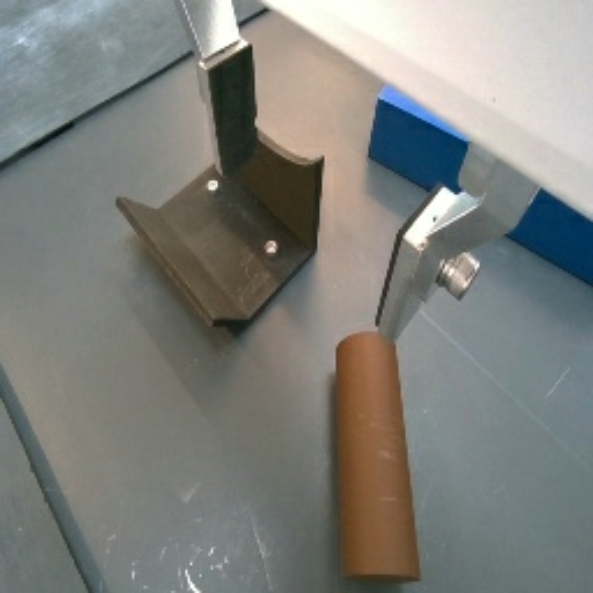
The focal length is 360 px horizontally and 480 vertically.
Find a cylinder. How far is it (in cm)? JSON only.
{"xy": [378, 536], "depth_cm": 17.7}
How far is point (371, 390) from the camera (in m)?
0.209
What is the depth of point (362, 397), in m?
0.209
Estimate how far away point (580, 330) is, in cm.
27.5
